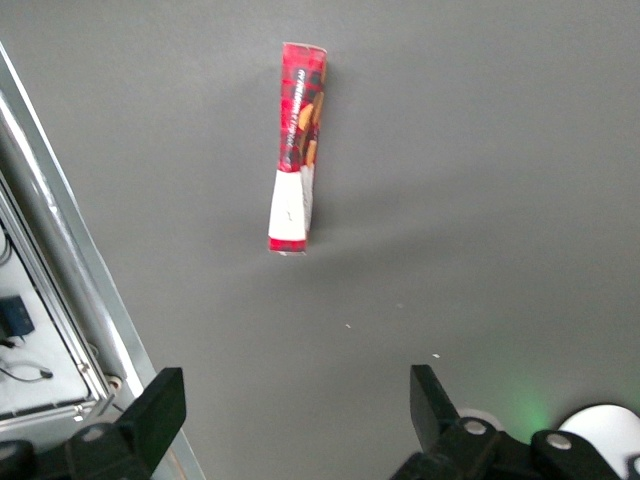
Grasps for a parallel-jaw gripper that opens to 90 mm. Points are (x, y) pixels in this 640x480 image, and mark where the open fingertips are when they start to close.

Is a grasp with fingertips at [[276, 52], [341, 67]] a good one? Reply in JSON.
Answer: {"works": false, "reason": "off_balance"}

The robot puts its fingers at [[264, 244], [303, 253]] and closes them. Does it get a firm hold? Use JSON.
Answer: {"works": false, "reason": "off_balance"}

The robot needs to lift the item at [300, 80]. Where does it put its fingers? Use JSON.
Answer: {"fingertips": [[270, 152], [312, 157]]}

